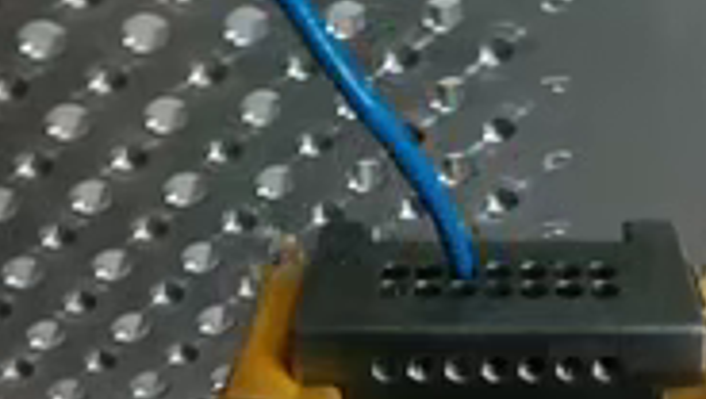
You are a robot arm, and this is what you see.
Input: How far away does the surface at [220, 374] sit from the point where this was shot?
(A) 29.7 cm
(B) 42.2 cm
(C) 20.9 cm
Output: A
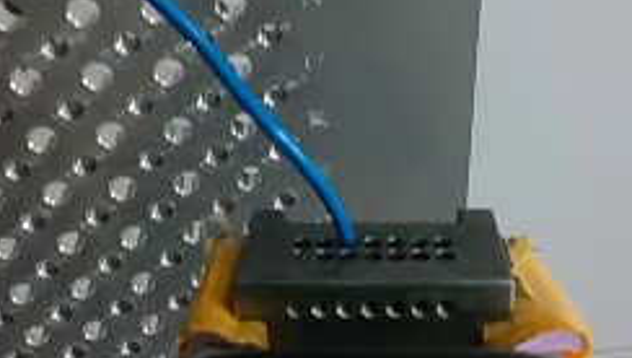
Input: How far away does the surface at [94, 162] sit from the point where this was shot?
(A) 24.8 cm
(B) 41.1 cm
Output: A
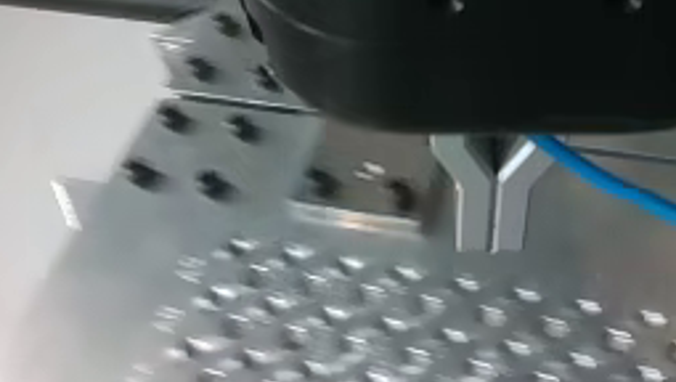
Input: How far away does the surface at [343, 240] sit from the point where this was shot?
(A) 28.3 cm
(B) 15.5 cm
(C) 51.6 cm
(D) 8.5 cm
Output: A
